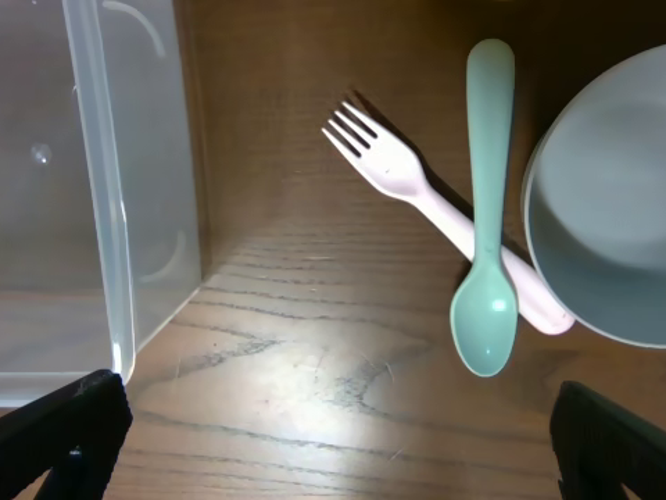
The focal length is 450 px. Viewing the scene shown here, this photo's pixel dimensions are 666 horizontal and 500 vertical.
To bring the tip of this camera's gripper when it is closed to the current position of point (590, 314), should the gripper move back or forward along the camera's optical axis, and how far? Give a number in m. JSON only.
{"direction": "forward", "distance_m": 0.101}

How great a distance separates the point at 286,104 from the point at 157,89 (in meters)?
0.07

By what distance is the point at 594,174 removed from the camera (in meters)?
0.22

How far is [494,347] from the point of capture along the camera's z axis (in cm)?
23.4

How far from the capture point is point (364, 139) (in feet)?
0.74

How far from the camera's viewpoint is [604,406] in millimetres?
80

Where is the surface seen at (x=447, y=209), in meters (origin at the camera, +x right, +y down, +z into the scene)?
(0.057, -0.020, 0.225)

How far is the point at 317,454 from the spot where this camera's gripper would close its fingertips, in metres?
0.19

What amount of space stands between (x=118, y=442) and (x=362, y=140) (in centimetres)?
17.4

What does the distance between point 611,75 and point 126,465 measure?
1.093 feet

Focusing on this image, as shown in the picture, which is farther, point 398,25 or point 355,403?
point 355,403

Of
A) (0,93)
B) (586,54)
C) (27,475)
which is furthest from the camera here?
(0,93)

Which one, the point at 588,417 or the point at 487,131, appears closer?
the point at 588,417

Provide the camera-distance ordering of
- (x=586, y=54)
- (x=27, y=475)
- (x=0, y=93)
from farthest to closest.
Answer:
(x=0, y=93), (x=586, y=54), (x=27, y=475)

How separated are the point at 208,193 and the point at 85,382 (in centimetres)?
16.9

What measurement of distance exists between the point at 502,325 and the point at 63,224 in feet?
0.81

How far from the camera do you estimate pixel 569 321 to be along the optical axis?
230 millimetres

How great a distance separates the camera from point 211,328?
0.26 m

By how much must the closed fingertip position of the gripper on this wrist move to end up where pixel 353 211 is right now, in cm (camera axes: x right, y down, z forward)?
(1.1, -5.4, 14.0)

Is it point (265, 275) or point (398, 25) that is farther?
point (265, 275)

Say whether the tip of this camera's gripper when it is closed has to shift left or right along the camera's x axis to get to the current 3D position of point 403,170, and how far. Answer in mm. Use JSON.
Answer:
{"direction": "right", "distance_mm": 35}

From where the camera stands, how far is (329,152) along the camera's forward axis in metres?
0.23

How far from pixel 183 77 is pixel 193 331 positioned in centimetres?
13.9

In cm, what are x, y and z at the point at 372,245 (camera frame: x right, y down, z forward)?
(2.1, -0.3, 23.8)

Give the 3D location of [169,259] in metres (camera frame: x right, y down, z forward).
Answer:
(-0.091, 0.005, 0.252)

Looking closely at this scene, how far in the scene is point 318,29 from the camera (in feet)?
0.72

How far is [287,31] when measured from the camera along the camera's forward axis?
220 mm
